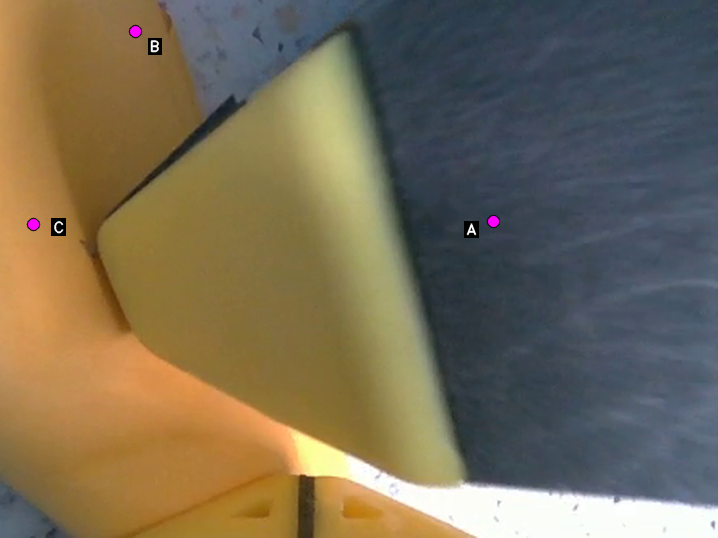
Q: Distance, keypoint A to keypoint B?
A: Around 5.4 cm.
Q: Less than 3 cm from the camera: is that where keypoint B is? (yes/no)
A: No.
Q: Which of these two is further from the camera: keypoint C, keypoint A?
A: Keypoint C.
